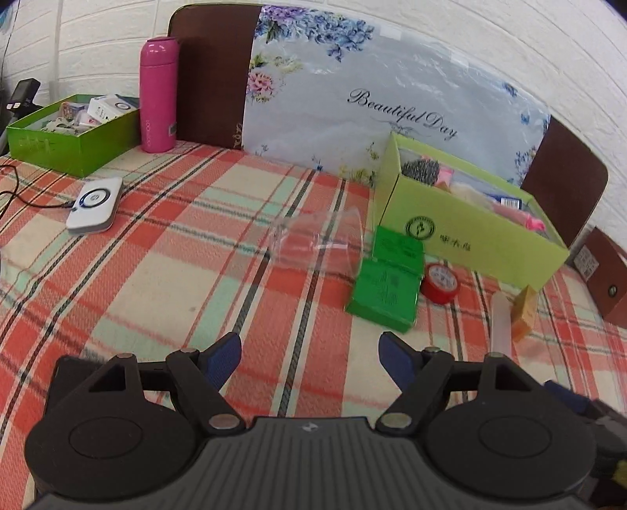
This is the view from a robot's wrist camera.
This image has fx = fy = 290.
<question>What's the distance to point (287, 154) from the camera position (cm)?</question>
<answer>45.3</answer>
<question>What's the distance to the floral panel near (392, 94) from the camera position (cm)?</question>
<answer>35.6</answer>
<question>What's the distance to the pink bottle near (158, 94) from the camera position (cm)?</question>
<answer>34.7</answer>
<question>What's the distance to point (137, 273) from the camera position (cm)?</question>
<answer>23.3</answer>
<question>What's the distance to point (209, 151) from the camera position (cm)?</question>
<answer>42.6</answer>
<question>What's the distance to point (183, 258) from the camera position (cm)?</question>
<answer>25.8</answer>
